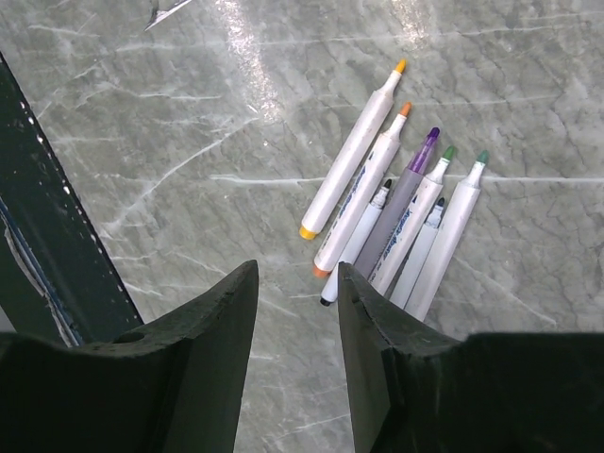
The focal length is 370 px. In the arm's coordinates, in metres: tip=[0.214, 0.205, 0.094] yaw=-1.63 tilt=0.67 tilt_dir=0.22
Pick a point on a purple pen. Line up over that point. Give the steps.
Purple pen: pixel (376, 243)
Spot straight below the gripper: (328, 226)
Gap right in the picture ≈ 0.028 m
Gap up in the picture ≈ -0.008 m
Picture right, in the arm's axes = (cos(yaw), sin(yaw)) = (cos(-1.63), sin(-1.63)) = (-0.059, -0.998)
Picture up, in the arm's axes = (-sin(yaw), cos(yaw)) = (0.998, -0.059)
Move = gap right × picture right + gap up × picture up = 0.028 × (-0.059, -0.998) + (-0.008) × (0.998, -0.059) = (-0.010, -0.027) m
Target = tip + move = (0.214, 0.205) + (-0.010, -0.027) = (0.204, 0.178) m
Length of the move = √((-0.010)² + (-0.027)²) = 0.029 m
Lined up before moving (within 0.02 m)? 0.029 ≥ 0.02, so no
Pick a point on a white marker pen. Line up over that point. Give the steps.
White marker pen: pixel (380, 103)
Spot straight below the gripper: (328, 226)
Gap right in the picture ≈ 0.027 m
Gap up in the picture ≈ 0.070 m
Picture right, in the arm's axes = (cos(yaw), sin(yaw)) = (cos(-1.63), sin(-1.63)) = (-0.059, -0.998)
Picture up, in the arm's axes = (-sin(yaw), cos(yaw)) = (0.998, -0.059)
Move = gap right × picture right + gap up × picture up = 0.027 × (-0.059, -0.998) + 0.070 × (0.998, -0.059) = (0.068, -0.031) m
Target = tip + move = (0.214, 0.205) + (0.068, -0.031) = (0.282, 0.174) m
Length of the move = √(0.068² + (-0.031)²) = 0.075 m
Lined up before moving (within 0.02 m)? 0.075 ≥ 0.02, so no
